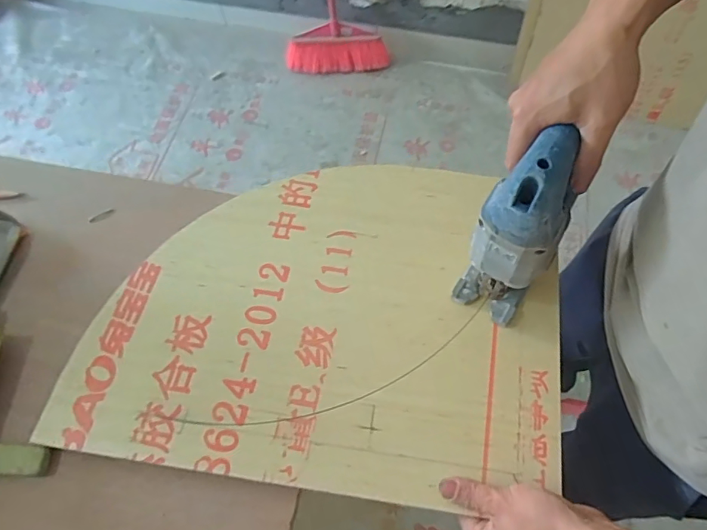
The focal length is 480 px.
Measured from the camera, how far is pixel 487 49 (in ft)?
5.284

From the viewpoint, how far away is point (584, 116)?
0.337m

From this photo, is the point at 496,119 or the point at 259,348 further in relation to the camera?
the point at 496,119

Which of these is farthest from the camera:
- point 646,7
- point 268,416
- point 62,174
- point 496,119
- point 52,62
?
point 52,62

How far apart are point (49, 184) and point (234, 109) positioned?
3.601ft

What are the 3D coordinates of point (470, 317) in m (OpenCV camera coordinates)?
(0.125, 0.056, 0.497)

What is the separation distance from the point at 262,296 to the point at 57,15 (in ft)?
6.050

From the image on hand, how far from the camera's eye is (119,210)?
612 millimetres

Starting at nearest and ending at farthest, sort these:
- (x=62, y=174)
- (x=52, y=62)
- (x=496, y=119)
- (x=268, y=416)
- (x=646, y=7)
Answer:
(x=646, y=7) → (x=268, y=416) → (x=62, y=174) → (x=496, y=119) → (x=52, y=62)

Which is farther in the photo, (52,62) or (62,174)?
(52,62)

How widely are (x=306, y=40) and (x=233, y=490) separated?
1494 mm

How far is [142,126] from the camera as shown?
65.43 inches

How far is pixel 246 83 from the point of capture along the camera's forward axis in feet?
5.539

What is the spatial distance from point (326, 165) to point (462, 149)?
0.444 metres

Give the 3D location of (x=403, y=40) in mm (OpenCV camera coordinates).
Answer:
(177, -774, 1641)

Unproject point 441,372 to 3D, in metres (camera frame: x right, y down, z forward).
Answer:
(0.091, 0.110, 0.478)

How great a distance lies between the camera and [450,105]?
5.233 feet

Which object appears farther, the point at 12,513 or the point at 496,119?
the point at 496,119

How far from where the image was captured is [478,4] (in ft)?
4.956

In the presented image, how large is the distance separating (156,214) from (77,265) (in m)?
0.104

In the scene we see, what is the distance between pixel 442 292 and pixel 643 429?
0.793 ft

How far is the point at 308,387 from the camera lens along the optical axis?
19.02 inches

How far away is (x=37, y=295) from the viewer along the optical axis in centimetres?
57.0
